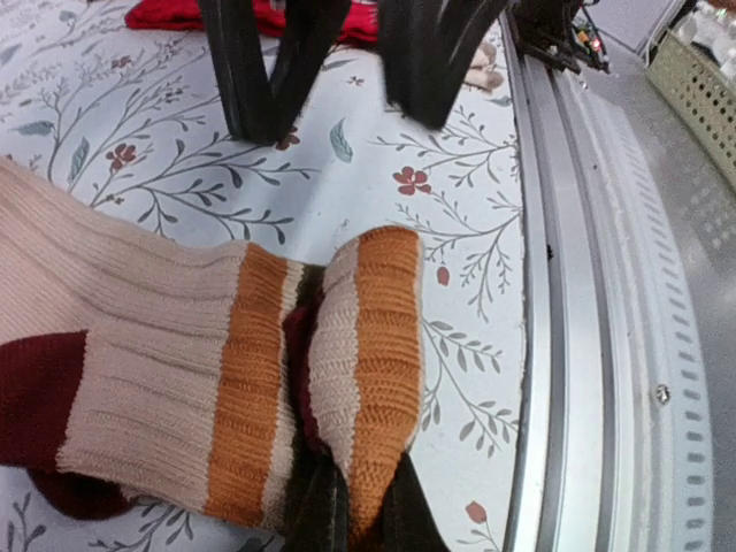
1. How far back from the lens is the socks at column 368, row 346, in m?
0.092 meters
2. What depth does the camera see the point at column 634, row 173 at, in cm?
23.8 centimeters
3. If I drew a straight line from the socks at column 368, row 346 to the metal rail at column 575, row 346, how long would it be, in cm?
10.5 centimeters
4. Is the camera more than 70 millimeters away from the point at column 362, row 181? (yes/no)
yes
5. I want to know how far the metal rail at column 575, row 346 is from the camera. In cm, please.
14.7 centimeters
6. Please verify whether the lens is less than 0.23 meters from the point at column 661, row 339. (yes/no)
yes
